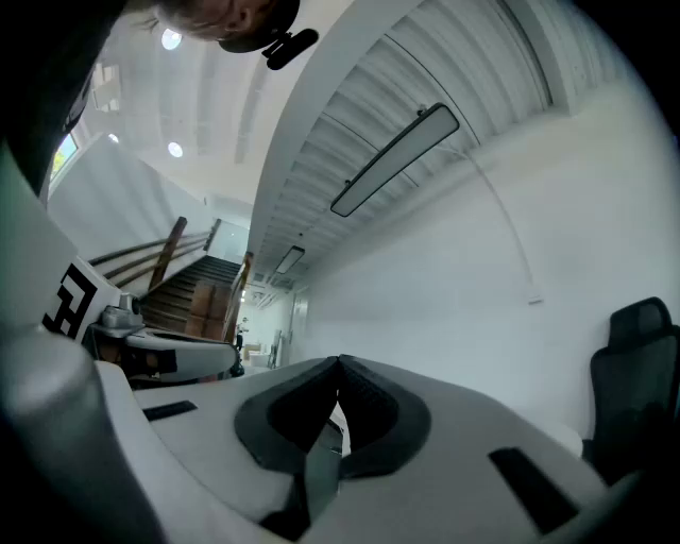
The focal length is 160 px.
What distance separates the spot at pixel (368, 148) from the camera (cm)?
125.6cm
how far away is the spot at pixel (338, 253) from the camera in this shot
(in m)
2.710m
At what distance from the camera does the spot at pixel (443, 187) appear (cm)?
126.5cm
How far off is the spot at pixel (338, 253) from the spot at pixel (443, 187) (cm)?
183.5cm
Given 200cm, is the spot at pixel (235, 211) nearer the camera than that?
no
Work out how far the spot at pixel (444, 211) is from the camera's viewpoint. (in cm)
121.0cm
